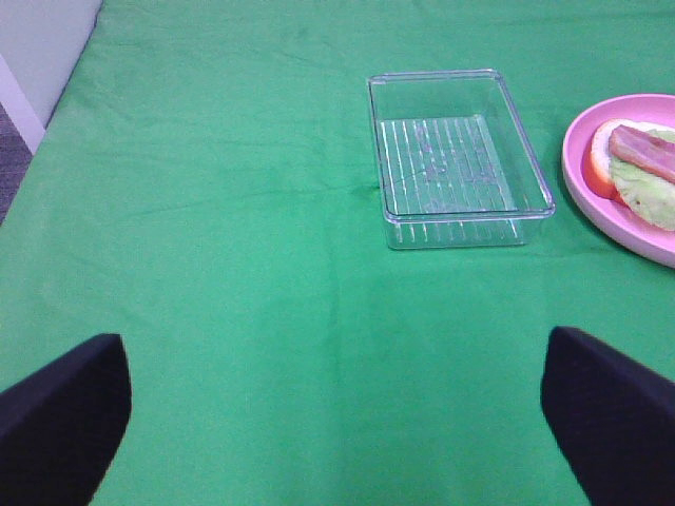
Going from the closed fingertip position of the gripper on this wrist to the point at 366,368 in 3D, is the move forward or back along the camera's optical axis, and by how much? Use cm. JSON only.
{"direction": "forward", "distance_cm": 25.8}

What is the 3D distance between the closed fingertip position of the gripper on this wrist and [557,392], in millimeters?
49

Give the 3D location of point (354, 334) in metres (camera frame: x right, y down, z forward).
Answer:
(0.015, 0.080, 0.395)

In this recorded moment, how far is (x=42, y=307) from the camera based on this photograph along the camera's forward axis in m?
0.415

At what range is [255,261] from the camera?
43.9cm

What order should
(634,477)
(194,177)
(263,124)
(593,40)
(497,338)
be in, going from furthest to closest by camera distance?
1. (593,40)
2. (263,124)
3. (194,177)
4. (497,338)
5. (634,477)

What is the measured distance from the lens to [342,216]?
0.470m

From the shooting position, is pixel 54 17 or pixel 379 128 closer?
pixel 379 128

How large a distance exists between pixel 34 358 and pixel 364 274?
0.256 m

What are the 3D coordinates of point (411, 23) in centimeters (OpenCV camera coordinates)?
(9.8, -26.6, 67.4)

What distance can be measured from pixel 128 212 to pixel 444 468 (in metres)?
0.339

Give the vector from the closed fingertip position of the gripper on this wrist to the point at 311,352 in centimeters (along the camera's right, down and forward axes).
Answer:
(-1.8, 5.9, 26.6)

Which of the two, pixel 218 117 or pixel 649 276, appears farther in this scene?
pixel 218 117

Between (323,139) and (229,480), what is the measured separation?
0.328 m

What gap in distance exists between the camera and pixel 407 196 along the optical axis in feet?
1.585

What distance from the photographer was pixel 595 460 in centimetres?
10.2

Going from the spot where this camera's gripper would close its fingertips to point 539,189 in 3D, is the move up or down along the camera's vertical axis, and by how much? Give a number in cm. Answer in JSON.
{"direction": "up", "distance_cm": 6.5}

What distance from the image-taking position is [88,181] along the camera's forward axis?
1.644 ft

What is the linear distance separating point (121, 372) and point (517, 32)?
66.7cm

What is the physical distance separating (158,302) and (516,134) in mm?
339

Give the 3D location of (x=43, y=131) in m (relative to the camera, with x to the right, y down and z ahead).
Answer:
(-0.306, -0.104, 0.551)

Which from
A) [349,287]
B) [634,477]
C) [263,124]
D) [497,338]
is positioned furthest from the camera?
[263,124]

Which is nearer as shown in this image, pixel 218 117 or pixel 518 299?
pixel 518 299

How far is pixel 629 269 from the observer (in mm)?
429

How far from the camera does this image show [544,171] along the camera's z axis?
502 millimetres

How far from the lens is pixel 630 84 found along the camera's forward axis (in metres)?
0.584

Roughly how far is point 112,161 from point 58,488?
18.64 inches
